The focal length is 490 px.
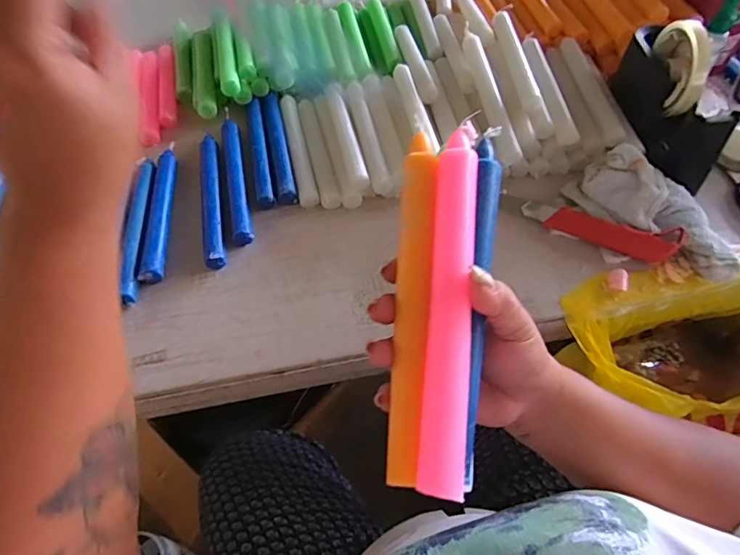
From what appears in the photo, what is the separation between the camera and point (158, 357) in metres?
0.448

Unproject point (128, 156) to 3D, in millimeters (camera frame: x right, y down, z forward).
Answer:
(-119, -60, 237)

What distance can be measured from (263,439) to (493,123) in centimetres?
47.7

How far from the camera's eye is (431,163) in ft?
0.954

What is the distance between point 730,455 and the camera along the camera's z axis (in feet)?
1.074

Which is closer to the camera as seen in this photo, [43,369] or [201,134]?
[43,369]

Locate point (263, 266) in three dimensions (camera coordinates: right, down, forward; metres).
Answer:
(-0.111, -0.011, 0.503)

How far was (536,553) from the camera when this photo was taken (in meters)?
0.250

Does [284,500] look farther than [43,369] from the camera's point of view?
Yes

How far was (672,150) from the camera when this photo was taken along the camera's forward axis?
1.905 feet

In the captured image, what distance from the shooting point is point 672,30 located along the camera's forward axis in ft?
1.674

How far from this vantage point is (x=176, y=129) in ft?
2.044

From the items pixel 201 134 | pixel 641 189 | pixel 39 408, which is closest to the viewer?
pixel 39 408

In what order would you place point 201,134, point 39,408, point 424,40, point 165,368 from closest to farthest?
point 39,408 → point 165,368 → point 201,134 → point 424,40

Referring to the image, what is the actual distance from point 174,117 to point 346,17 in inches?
11.94

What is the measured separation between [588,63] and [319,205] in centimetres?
38.3

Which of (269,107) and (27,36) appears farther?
(269,107)

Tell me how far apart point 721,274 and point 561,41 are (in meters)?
0.370

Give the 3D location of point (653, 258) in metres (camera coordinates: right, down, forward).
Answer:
(0.270, -0.018, 0.471)

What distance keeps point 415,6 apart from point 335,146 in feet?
1.112

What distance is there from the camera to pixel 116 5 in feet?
2.979

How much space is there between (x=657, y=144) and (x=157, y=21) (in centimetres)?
85.3

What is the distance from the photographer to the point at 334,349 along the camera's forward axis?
44.8 cm
